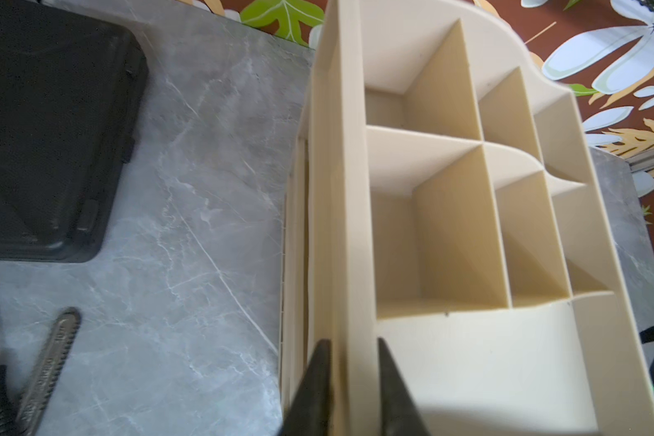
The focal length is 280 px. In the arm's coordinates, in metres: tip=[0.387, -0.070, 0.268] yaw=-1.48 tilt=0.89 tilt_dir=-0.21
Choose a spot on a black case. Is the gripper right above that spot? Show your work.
Black case: pixel (50, 71)
Where the gripper would land: (271, 327)
Gap right in the picture: about -0.230 m
Gap up in the picture: about 0.213 m
Picture right, in the arm's axes = (cos(yaw), sin(yaw)) = (cos(-1.48), sin(-1.48)) = (0.091, -0.996)
Picture up, in the arm's axes = (-sin(yaw), cos(yaw)) = (0.996, 0.091)
Move = gap right * picture right + gap up * picture up = -0.230 * (0.091, -0.996) + 0.213 * (0.996, 0.091) = (0.191, 0.248) m
Goal = tip + move = (0.387, -0.070) + (0.191, 0.248) = (0.578, 0.178) m
Distance to move = sqrt(0.191^2 + 0.248^2) = 0.313 m
Lined up (within 0.02 m)? 0.313 >= 0.02, so no
